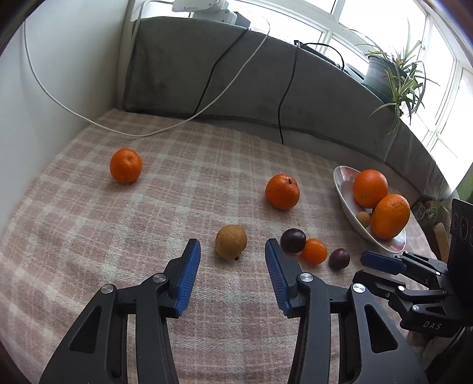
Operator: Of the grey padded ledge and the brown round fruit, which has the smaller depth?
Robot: the brown round fruit
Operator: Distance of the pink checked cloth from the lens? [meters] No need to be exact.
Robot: 0.19 m
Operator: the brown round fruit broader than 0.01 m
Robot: yes
